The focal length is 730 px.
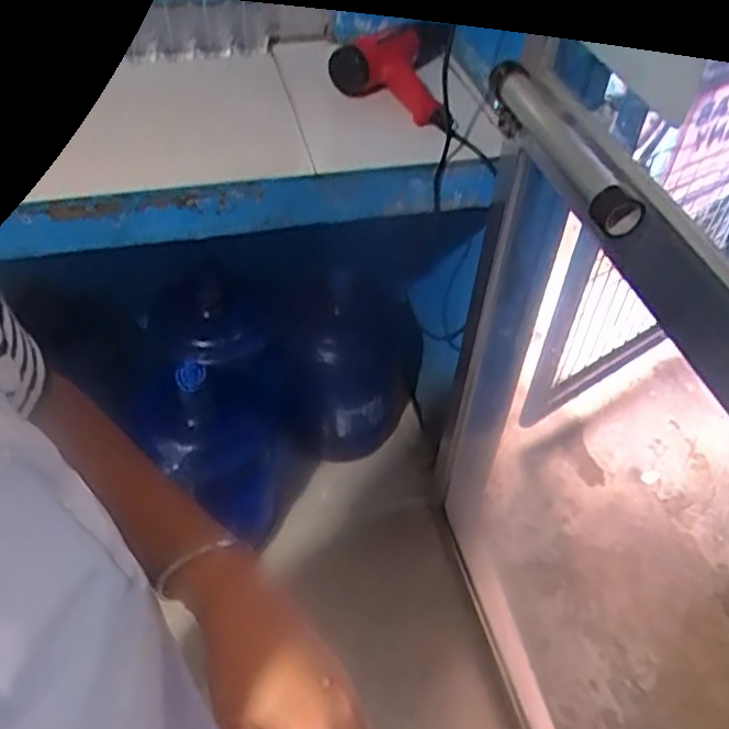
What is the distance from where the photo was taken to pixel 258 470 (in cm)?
156.3

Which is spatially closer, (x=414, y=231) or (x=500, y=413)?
(x=414, y=231)

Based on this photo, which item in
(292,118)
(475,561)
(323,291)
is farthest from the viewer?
(475,561)

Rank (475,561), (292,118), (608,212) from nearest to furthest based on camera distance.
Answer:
(608,212) → (292,118) → (475,561)

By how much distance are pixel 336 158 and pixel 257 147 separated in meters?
0.213

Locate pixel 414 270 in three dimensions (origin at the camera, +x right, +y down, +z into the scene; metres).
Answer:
(0.090, -0.170, 1.321)

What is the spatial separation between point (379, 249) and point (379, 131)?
238mm

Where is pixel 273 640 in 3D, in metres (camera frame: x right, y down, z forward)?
(-0.048, 0.147, 0.391)

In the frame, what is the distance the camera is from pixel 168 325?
1.473 m

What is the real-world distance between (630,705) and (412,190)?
1.064m

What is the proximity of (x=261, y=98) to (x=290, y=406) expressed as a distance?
24.47 inches

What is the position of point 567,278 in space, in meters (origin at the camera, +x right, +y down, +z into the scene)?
(0.407, -0.173, 1.469)

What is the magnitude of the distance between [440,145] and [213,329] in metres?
0.636

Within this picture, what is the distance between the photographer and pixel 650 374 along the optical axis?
2.006 metres

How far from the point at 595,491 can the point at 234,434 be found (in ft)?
2.924

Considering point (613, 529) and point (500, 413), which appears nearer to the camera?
point (500, 413)

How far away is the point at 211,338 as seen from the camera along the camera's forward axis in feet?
4.814

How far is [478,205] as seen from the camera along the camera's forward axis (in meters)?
1.135

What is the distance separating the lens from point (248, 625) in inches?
15.50

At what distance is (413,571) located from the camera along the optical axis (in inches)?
61.83

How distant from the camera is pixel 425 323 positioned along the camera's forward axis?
58.42 inches

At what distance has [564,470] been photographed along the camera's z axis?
1786 mm

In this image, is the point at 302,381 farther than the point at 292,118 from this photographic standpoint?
Yes
